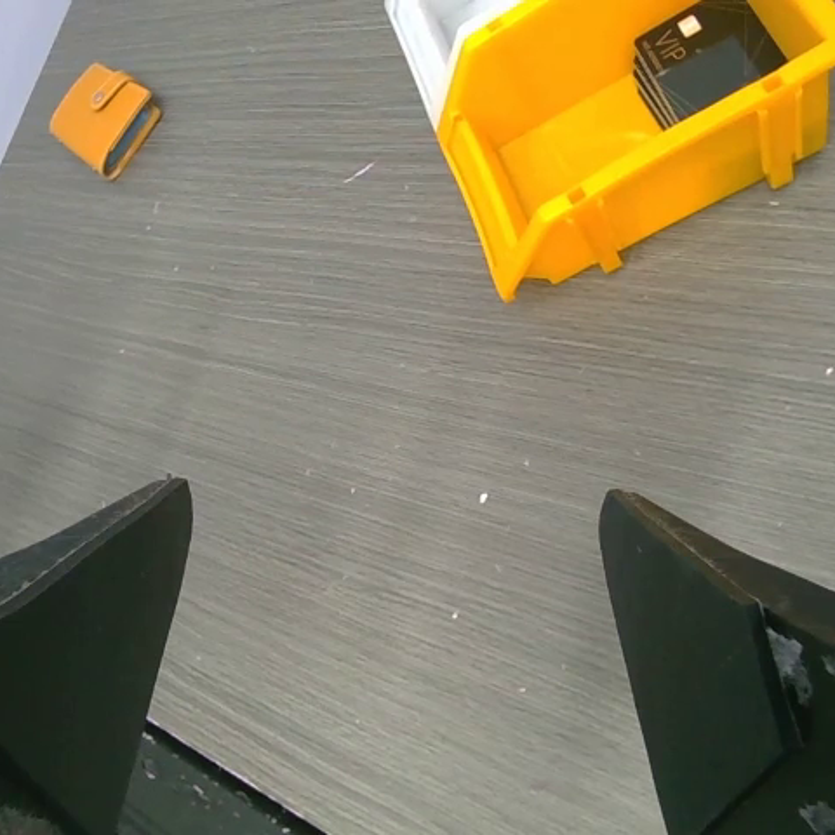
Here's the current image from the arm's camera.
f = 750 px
### If the left and right halves of the photo were swapped, would the black VIP card at x=708, y=51 end up in the left half?
yes

### Say the black VIP card at x=708, y=51 is blown leftward. Does it drift toward the middle or the edge of the image?
the middle

